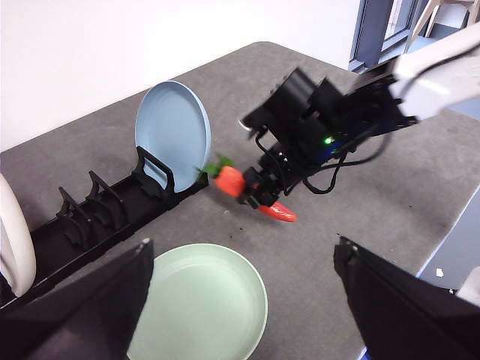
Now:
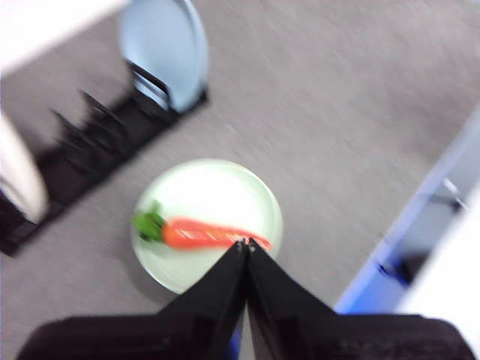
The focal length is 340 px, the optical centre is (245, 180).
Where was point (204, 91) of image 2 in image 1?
[204, 175]
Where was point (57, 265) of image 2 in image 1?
hidden
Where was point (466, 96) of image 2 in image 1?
[450, 196]
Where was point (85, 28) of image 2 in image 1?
[100, 111]
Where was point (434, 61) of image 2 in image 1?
[419, 162]
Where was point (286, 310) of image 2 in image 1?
on the gripper
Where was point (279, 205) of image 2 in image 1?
[270, 293]
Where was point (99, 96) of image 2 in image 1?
[104, 173]
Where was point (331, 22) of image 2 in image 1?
hidden
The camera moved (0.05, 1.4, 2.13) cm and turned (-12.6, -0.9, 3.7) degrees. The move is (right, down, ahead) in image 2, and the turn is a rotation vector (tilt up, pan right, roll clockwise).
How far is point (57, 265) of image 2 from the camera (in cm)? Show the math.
Match in image 1: hidden, so can't triangulate
Depth by eye ≈ 47.2 cm
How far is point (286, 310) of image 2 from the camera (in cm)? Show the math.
Match in image 1: it moves with the camera, so can't triangulate
Depth by eye ≈ 8.0 cm
